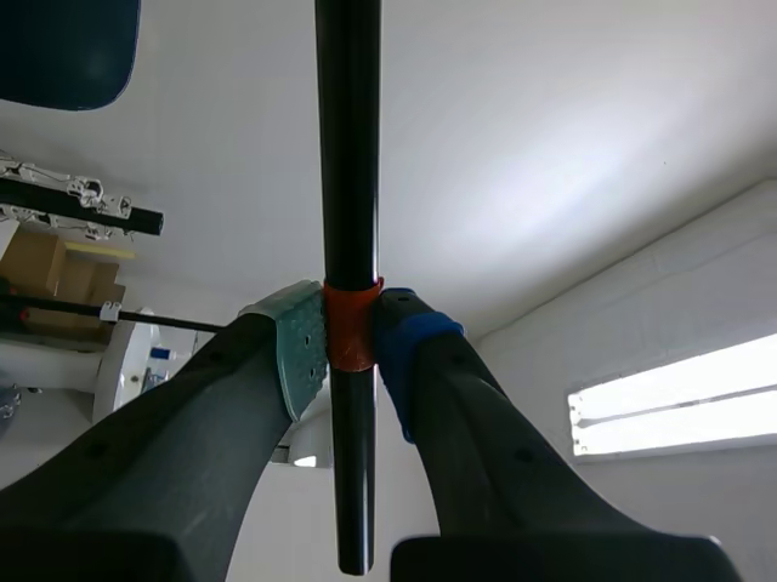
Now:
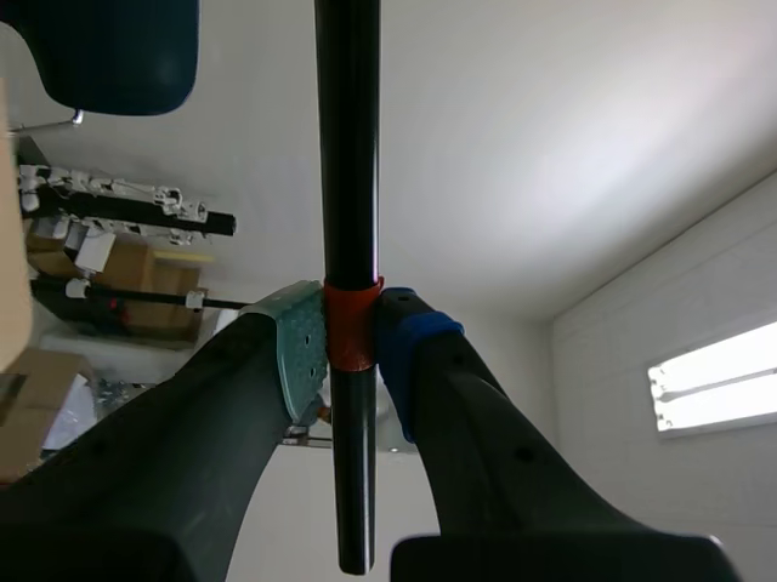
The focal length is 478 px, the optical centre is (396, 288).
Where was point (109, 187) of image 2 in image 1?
[16, 171]
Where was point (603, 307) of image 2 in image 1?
[530, 331]
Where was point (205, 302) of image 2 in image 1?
[123, 315]
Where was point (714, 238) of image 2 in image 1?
[635, 276]
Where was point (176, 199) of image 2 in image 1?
[96, 191]
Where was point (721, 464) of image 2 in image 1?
[629, 490]
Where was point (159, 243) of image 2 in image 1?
[72, 235]
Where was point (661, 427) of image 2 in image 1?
[576, 452]
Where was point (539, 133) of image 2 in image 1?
[485, 163]
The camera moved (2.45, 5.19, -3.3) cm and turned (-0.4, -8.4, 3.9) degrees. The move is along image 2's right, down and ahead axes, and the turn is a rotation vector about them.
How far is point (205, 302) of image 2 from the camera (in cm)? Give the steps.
Same point in image 1: (123, 315)
Lens distortion: small
Corrected for the turn = (123, 315) rotated by (0.4, 8.4, -3.9) degrees = (212, 325)
Parallax in y = 325 − 302 = 23 px
Pixels from centre = 325 − 288 = 37 px
Depth = (focal length × move down − pixels from centre × move ahead) / parallax = (478 × 5.19 − 37 × (-3.3)) / 23 = (2480.82 − (-122.1)) / 23 = 2602.92 / 23 = 113.2 cm
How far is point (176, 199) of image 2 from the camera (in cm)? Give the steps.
Same point in image 1: (96, 191)
Lens distortion: small
Corrected for the turn = (96, 191) rotated by (0.4, 8.4, -3.9) degrees = (180, 212)
Parallax in y = 212 − 199 = 13 px
Pixels from centre = 212 − 288 = -76 px
Depth = (focal length × move down − pixels from centre × move ahead) / parallax = (478 × 5.19 − (-76) × (-3.3)) / 13 = (2480.82 − 250.8) / 13 = 2230.02 / 13 = 171.5 cm
